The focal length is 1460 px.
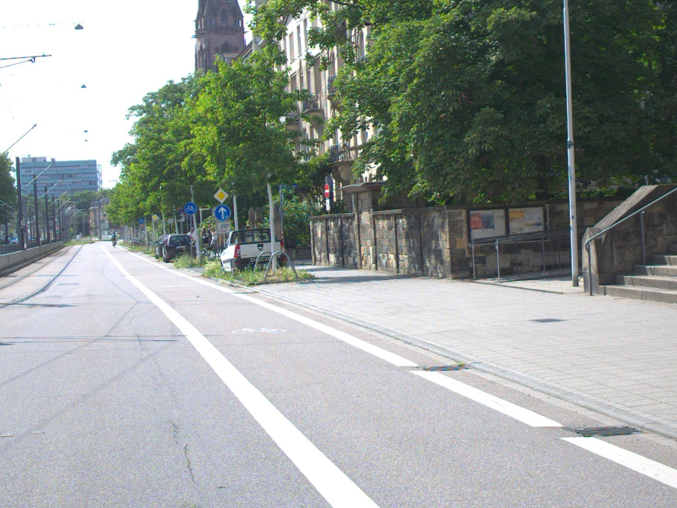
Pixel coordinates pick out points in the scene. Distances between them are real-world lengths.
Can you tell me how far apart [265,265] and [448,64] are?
505 inches

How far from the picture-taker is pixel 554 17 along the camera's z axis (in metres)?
32.6

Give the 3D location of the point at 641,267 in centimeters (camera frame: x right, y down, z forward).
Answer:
(524, 24, 2526)

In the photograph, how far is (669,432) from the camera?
34.9ft

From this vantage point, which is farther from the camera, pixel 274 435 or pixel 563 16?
pixel 563 16

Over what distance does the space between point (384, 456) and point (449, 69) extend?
78.3 feet

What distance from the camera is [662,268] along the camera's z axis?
2452 centimetres

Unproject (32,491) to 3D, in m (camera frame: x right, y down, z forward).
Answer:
(-1.87, 1.44, 8.90)

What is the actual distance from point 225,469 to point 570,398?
443cm

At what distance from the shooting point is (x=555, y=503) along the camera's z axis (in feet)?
27.0

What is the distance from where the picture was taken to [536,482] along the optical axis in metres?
8.92

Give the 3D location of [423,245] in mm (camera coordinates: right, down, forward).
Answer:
(2254, -223, 38568)

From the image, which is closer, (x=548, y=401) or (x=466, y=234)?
(x=548, y=401)

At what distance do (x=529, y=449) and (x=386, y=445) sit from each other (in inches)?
41.1

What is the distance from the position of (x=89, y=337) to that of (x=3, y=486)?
11.5 m

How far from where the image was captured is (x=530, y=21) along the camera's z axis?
104 feet

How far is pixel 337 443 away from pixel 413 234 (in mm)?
29129

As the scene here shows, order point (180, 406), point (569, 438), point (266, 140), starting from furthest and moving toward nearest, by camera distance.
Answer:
point (266, 140) → point (180, 406) → point (569, 438)

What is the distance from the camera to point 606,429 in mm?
11212

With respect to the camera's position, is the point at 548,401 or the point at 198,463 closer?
the point at 198,463

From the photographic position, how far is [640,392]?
505 inches

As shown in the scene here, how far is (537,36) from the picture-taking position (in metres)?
35.0

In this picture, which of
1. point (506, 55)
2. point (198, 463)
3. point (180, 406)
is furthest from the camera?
point (506, 55)
